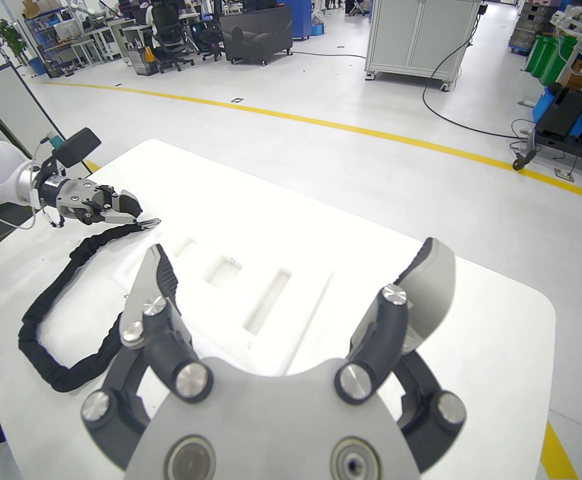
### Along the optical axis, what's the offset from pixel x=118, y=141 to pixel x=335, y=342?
-1802 mm

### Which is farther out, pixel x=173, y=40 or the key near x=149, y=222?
pixel x=173, y=40

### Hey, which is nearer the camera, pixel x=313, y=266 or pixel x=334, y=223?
pixel x=313, y=266

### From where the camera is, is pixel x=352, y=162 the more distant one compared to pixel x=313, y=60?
no

